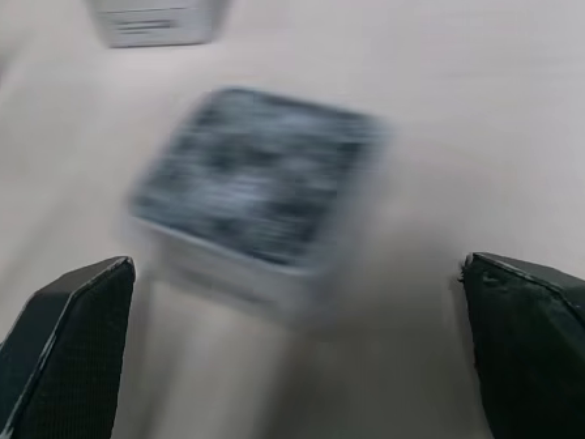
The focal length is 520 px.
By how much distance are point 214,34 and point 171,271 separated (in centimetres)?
9.5

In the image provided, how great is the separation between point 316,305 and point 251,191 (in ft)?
0.091

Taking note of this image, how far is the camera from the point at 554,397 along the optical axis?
71mm

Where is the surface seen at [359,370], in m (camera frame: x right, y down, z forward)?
(0.013, 0.029, 0.101)

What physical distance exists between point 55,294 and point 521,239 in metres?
0.095

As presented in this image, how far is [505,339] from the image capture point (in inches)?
3.28

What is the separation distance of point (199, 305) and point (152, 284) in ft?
0.042

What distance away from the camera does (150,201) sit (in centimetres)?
10.5

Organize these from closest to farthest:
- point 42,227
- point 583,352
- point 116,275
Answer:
point 583,352 → point 116,275 → point 42,227

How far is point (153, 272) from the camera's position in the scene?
116 mm

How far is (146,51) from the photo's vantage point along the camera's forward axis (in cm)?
17.5

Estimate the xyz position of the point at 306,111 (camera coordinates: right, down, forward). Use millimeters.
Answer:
(3, -24, 118)

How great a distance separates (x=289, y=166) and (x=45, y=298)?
5.6cm

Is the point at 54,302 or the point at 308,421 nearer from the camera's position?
the point at 54,302

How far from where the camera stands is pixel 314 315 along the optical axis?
0.109 metres

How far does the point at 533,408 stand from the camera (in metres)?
0.075

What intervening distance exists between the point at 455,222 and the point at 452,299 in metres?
0.019

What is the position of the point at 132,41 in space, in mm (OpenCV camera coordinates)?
(-55, -61, 174)

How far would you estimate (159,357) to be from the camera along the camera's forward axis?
104 mm

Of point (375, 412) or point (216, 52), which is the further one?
point (216, 52)

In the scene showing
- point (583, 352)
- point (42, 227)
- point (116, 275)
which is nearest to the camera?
point (583, 352)

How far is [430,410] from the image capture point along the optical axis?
95mm

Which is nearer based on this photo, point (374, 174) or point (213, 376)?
point (213, 376)
